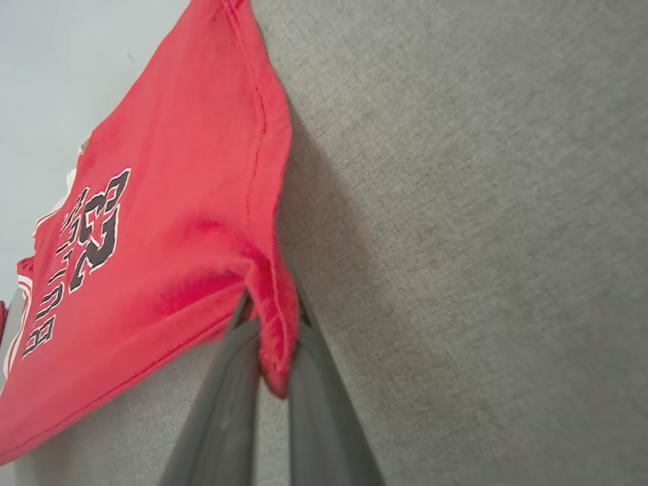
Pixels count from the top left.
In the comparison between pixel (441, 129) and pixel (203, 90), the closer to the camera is pixel (441, 129).
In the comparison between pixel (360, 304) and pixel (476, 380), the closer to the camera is pixel (476, 380).
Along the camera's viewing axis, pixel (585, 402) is 8.4 cm out.
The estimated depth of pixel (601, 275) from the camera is 8.8 cm.
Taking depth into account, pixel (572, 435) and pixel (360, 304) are 6.3 cm apart.
